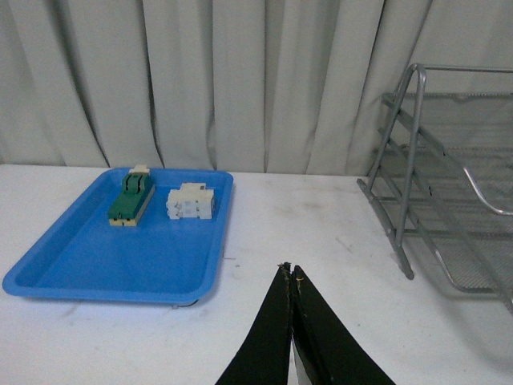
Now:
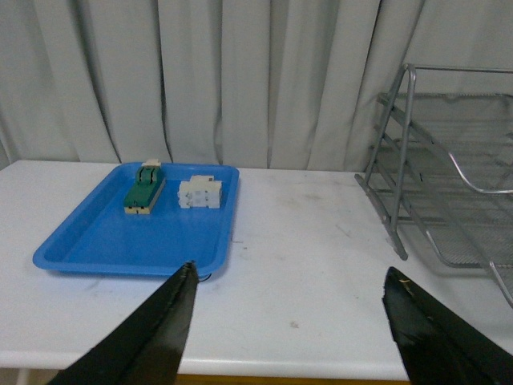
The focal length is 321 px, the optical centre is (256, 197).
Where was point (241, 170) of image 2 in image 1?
[236, 175]
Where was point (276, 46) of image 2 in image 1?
[272, 43]
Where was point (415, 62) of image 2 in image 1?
[424, 62]
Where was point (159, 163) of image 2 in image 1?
[147, 169]
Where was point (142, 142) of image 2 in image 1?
[130, 146]
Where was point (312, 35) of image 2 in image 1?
[311, 31]
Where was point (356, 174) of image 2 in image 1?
[358, 179]
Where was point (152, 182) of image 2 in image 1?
[140, 191]
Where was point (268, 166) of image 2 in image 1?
[265, 170]
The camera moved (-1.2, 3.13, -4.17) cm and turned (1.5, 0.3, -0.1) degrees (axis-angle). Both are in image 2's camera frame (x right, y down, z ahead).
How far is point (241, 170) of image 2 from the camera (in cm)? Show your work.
Same point in image 1: (236, 175)
Lens distortion: small
Without the rotation = (236, 175) rotated by (-1.5, -0.3, 0.1) degrees = (234, 183)
Parallax in y = 183 - 170 = 13 px
Pixels from centre = 183 - 197 = -14 px
Depth = (focal length · move down - pixels from centre · move ahead) / parallax = (321 · 3.13 - (-14) · (-4.17)) / 13 = (1004.73 - 58.38) / 13 = 946.35 / 13 = 72.8 cm
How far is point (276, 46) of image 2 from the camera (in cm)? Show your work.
Same point in image 1: (272, 43)
Lens distortion: small
Without the rotation = (272, 43) rotated by (-1.5, -0.3, 0.1) degrees = (270, 53)
Parallax in y = 53 - 46 = 7 px, too small to triangulate
Depth ≈ 57.8 cm
